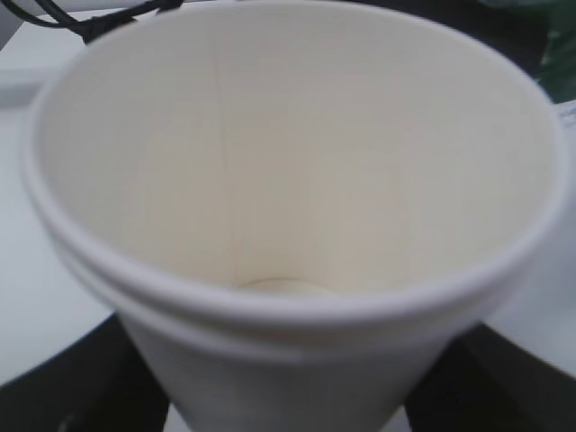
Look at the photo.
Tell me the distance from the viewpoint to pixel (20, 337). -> I'd estimate 18.2cm.
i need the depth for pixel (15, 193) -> Roughly 26.9cm from the viewpoint.
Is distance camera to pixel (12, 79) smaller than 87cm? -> Yep
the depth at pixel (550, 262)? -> It's about 20.7cm away.
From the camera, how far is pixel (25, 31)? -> It's roughly 49.7cm from the lens.
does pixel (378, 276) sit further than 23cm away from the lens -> Nope
